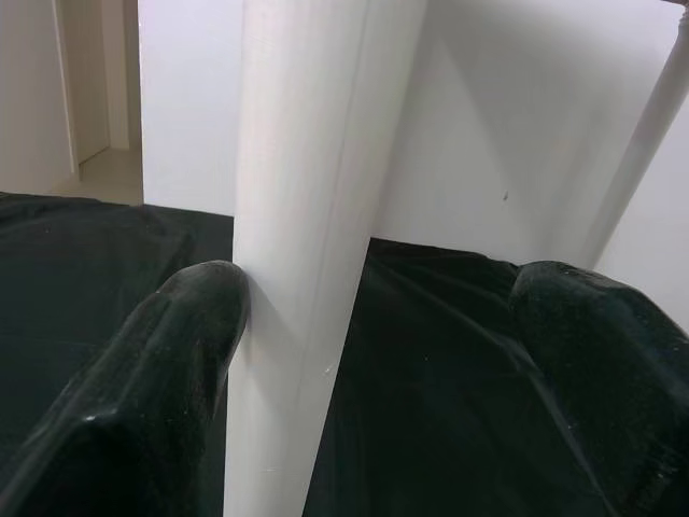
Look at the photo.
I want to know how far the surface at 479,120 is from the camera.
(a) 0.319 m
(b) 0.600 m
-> b
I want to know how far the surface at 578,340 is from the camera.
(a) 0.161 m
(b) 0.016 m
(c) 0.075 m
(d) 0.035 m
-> c
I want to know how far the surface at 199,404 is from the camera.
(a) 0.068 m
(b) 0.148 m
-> a
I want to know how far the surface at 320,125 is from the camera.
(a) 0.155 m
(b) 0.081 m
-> b
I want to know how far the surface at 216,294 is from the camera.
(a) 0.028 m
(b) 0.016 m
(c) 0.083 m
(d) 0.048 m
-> c
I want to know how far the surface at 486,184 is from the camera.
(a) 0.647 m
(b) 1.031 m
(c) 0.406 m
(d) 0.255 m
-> a
